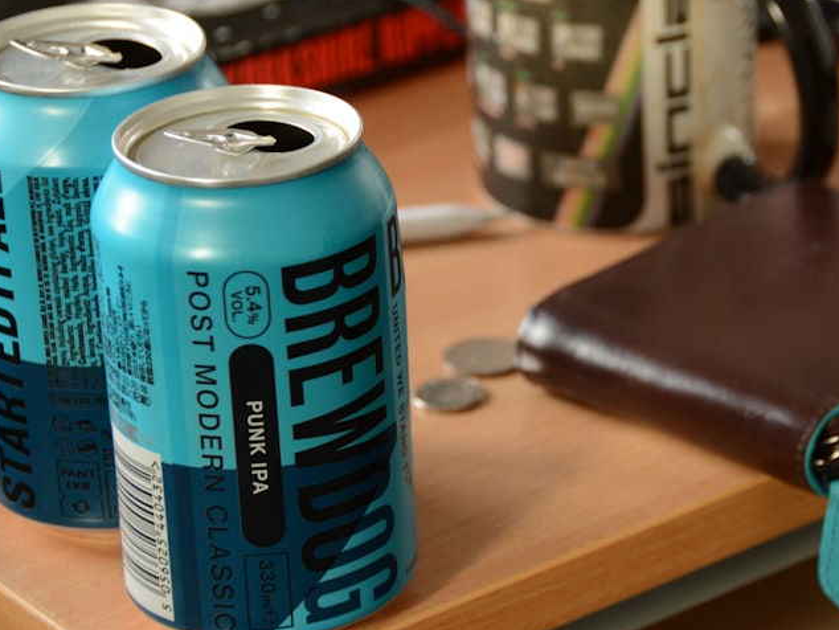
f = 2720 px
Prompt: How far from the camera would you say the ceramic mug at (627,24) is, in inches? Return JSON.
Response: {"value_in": 28.8}

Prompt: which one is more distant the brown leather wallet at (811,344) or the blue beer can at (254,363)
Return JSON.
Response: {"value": "brown leather wallet"}

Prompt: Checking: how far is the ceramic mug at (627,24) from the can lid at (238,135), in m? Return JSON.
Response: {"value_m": 0.181}

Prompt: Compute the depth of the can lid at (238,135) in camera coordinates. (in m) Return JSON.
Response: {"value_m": 0.574}

